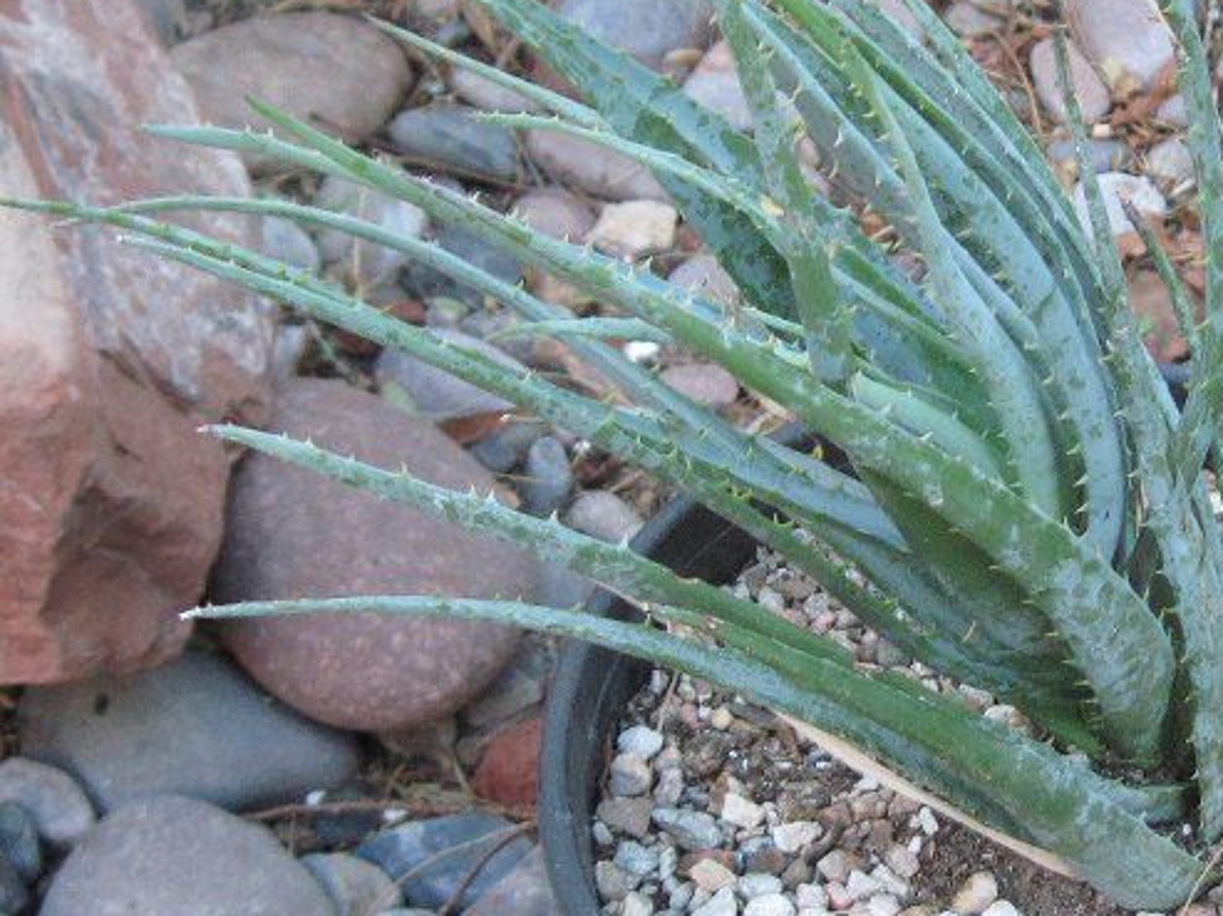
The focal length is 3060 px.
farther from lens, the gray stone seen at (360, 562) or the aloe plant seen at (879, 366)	gray stone
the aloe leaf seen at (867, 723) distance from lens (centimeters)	91
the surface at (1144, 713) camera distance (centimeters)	93
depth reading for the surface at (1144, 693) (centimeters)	92
